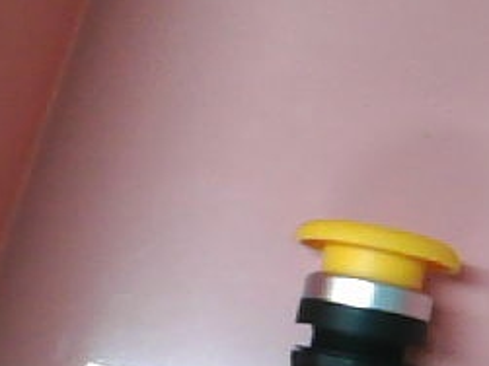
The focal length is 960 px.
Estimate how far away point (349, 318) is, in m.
0.21
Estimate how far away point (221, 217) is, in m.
0.24
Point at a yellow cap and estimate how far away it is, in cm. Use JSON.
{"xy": [359, 250], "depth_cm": 21.3}
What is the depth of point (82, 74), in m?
0.25
